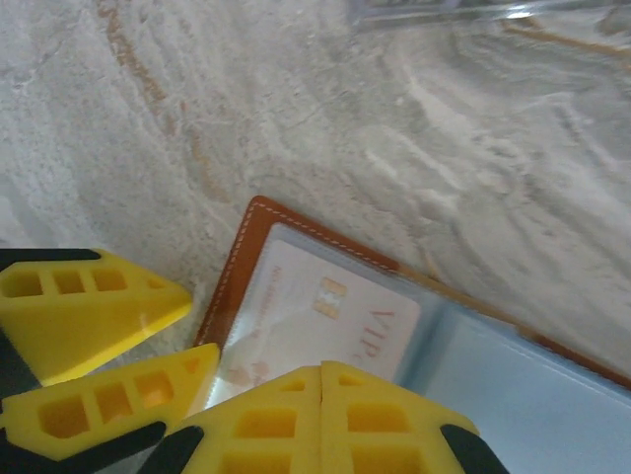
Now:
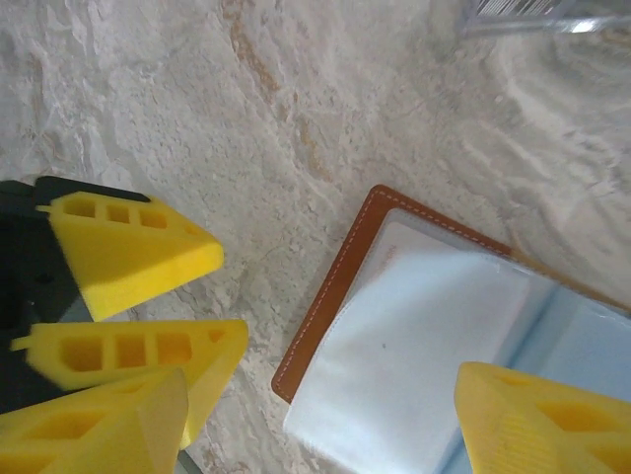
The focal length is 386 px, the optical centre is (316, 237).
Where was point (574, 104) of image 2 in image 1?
[480, 104]
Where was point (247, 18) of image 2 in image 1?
[125, 15]
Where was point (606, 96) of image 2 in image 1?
[512, 94]
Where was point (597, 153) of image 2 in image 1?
[508, 159]
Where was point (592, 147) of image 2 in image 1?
[501, 152]
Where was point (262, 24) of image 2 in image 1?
[141, 22]
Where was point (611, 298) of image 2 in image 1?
[532, 323]
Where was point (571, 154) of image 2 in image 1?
[480, 161]
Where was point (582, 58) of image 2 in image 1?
[484, 52]
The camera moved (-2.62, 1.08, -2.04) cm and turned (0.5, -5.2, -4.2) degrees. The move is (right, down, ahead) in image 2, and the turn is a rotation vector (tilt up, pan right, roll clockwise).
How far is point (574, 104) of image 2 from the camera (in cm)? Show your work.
Same point in image 1: (480, 104)
Lens distortion: small
Corrected for the turn = (480, 104) rotated by (-0.5, 5.2, 4.2) degrees = (532, 116)
Parallax in x = 532 - 574 = -42 px
Pixels from centre = 532 - 316 = 216 px
Depth = (focal length * move right - pixels from centre * move ahead) / parallax = (386 * (-2.62) - 216 * (-2.04)) / (-42) = (-1011.32 - (-440.64)) / (-42) = -570.68 / (-42) = 13.6 cm
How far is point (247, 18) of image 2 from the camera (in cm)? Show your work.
Same point in image 1: (125, 15)
Lens distortion: small
Corrected for the turn = (125, 15) rotated by (-0.5, 5.2, 4.2) degrees = (183, 16)
Parallax in x = 183 - 247 = -64 px
Pixels from centre = 183 - 316 = -133 px
Depth = (focal length * move right - pixels from centre * move ahead) / parallax = (386 * (-2.62) - (-133) * (-2.04)) / (-64) = (-1011.32 - 271.32) / (-64) = -1282.64 / (-64) = 20.0 cm
